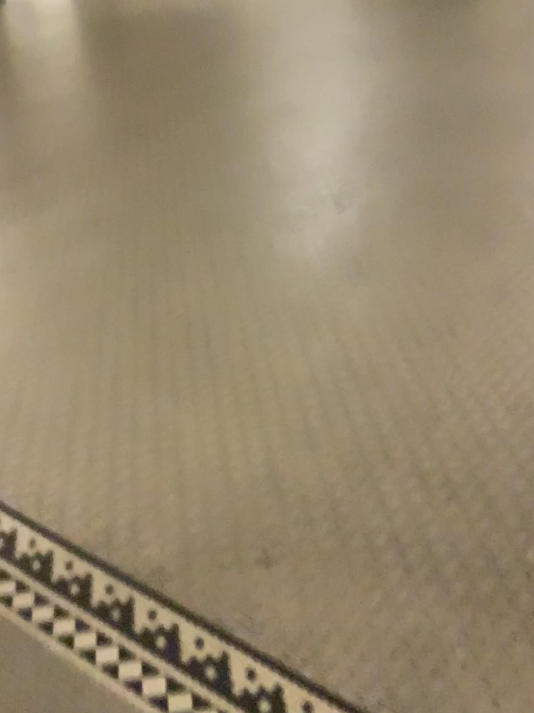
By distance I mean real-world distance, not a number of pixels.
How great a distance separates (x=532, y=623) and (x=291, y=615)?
0.45m

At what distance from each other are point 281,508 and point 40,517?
561mm

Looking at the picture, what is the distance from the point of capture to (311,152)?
436 cm

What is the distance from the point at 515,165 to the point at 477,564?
2527mm

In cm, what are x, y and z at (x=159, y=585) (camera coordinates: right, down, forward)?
(-22, 47, 190)

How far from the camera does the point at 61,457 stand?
91.3 inches

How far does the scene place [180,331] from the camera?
114 inches

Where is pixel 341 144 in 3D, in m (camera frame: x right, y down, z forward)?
(0.37, -1.04, 4.44)

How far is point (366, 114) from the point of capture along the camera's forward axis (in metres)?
4.85

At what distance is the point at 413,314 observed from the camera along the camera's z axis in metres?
2.86

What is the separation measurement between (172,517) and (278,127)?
10.3 feet

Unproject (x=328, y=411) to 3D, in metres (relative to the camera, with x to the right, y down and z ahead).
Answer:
(0.16, 0.14, 2.42)

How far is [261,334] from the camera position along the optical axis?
2821 mm

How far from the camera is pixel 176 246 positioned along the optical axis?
349 cm

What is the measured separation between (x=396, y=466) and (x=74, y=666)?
0.88 metres

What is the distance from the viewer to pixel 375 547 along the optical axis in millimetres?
1958

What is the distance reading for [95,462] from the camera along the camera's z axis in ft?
7.53

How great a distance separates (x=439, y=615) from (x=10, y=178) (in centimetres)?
338
